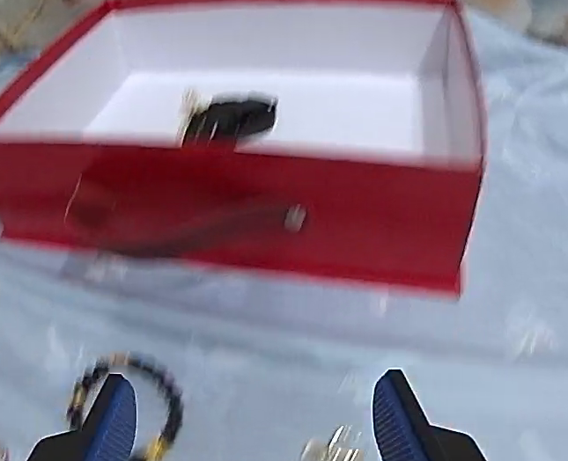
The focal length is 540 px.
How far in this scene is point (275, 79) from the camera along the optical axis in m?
0.498

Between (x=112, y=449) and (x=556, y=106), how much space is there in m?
0.455

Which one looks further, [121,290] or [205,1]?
[205,1]

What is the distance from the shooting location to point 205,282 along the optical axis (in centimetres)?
32.9

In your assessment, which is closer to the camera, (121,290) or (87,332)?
(87,332)

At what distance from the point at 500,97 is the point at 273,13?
0.214 meters

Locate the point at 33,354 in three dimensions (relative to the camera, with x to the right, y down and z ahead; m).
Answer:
(-0.143, 0.071, 0.284)

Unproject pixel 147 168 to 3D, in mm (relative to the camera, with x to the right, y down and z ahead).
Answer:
(-75, -35, 295)

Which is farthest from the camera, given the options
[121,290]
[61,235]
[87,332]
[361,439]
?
[61,235]

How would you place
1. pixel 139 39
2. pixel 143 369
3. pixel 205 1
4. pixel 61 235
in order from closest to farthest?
pixel 143 369 → pixel 61 235 → pixel 205 1 → pixel 139 39

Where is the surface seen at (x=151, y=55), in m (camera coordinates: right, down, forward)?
(-0.132, -0.177, 0.519)

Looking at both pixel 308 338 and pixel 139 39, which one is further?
pixel 139 39

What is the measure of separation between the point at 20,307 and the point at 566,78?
48.0 centimetres

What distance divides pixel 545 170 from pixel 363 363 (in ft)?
0.792

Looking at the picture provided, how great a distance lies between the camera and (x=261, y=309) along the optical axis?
0.310 m

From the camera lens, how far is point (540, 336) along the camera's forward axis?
0.284 meters

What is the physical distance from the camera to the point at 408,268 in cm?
31.0

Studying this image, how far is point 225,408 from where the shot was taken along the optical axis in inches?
10.14

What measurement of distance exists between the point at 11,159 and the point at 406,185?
9.41 inches

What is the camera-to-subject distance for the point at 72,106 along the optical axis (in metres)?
0.446

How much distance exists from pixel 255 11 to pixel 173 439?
37.3 centimetres

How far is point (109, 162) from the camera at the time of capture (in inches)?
11.67

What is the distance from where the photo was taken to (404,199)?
0.273m
